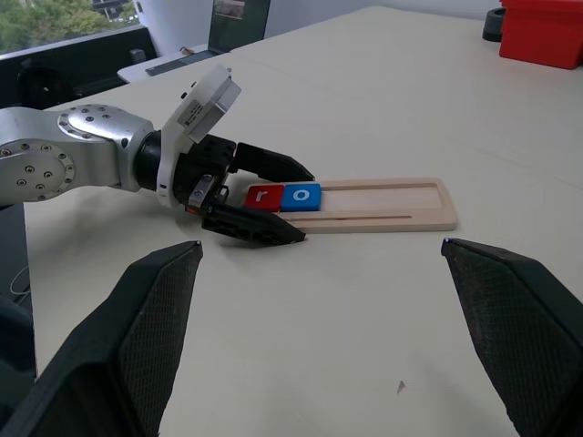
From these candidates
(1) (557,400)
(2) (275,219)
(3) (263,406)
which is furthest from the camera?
(2) (275,219)

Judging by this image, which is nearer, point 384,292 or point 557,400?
point 557,400

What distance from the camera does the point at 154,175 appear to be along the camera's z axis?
0.923 ft

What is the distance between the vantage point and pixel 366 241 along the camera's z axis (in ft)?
0.882

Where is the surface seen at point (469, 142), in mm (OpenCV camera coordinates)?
(181, -75, 354)

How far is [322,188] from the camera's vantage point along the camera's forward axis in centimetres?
31.7

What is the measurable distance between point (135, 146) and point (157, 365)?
24.4 centimetres

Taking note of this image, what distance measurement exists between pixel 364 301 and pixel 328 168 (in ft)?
0.524

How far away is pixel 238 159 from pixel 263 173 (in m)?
0.026

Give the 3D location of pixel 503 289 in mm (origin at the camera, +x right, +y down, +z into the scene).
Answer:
(46, 15, 75)

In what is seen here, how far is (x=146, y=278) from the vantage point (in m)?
0.072

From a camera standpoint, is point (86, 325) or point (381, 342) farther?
point (381, 342)

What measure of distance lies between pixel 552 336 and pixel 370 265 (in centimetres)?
18.9

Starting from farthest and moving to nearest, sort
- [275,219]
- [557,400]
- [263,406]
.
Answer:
[275,219], [263,406], [557,400]

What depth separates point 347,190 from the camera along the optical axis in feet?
1.033

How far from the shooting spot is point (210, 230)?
273mm

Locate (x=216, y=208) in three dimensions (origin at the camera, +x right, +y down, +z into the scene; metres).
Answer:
(-0.051, -0.008, 0.264)

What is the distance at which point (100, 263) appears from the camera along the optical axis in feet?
0.951

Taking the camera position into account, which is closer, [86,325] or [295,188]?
[86,325]

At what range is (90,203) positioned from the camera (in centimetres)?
35.7

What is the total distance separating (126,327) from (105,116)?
27.7cm

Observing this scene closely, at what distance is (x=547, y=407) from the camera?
63 millimetres
